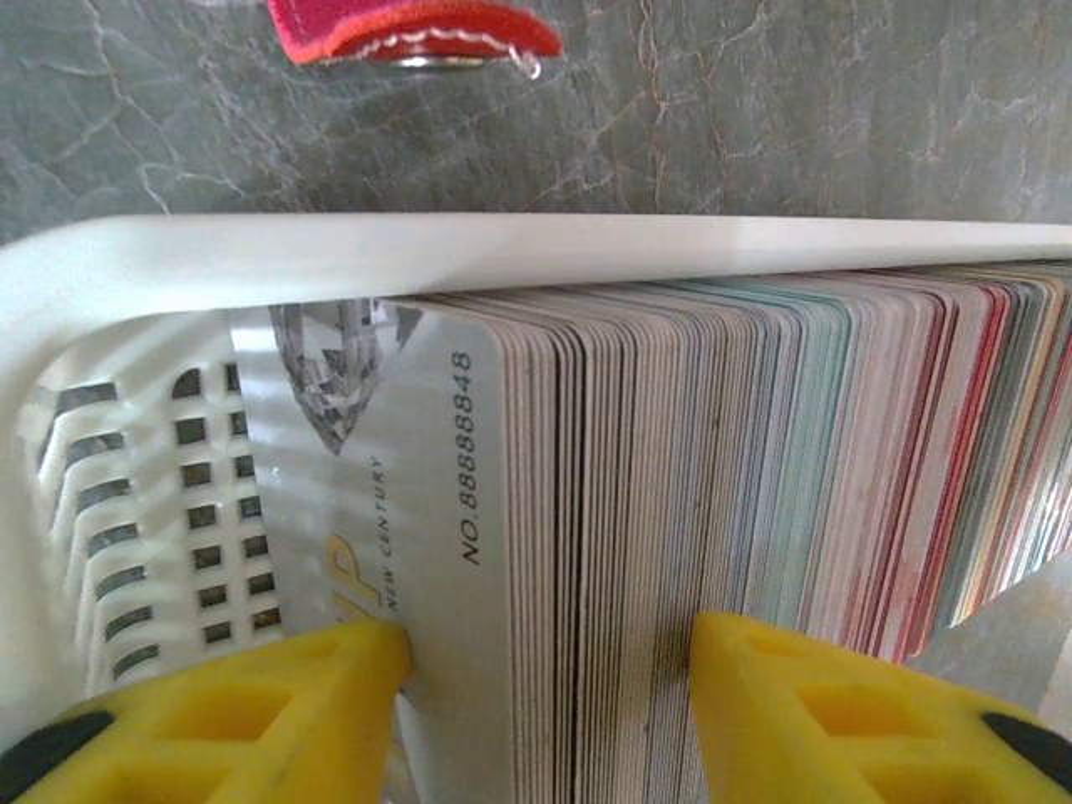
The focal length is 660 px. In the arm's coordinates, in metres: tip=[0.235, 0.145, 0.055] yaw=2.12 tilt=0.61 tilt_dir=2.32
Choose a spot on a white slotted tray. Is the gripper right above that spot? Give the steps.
White slotted tray: at (503, 252)
Where the gripper would land: (545, 642)
Offset right in the image ≈ -0.002 m
Offset up in the image ≈ 0.055 m
Image right, in the arm's axes = (cos(yaw), sin(yaw)) = (cos(2.12), sin(2.12)) = (-0.522, 0.853)
Image up, in the arm's axes = (-sin(yaw), cos(yaw)) = (-0.853, -0.522)
Move = offset right × image right + offset up × image up = -0.002 × (-0.522, 0.853) + 0.055 × (-0.853, -0.522) = (-0.046, -0.030) m
Target = tip + move = (0.235, 0.145) + (-0.046, -0.030) = (0.189, 0.115) m
Distance to move = √((-0.046)² + (-0.030)²) = 0.055 m
Lined up (within 0.02 m)? 0.055 ≥ 0.02, so no
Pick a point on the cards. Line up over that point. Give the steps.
Cards: at (670, 453)
Where the gripper would land: (545, 642)
Offset right in the image ≈ 0.010 m
Offset up in the image ≈ 0.031 m
Image right, in the arm's axes = (cos(yaw), sin(yaw)) = (cos(2.12), sin(2.12)) = (-0.522, 0.853)
Image up, in the arm's axes = (-sin(yaw), cos(yaw)) = (-0.853, -0.522)
Move = offset right × image right + offset up × image up = 0.010 × (-0.522, 0.853) + 0.031 × (-0.853, -0.522) = (-0.032, -0.008) m
Target = tip + move = (0.235, 0.145) + (-0.032, -0.008) = (0.203, 0.137) m
Distance to move = √((-0.032)² + (-0.008)²) = 0.033 m
Lined up before moving (within 0.02 m)? 0.033 ≥ 0.02, so no
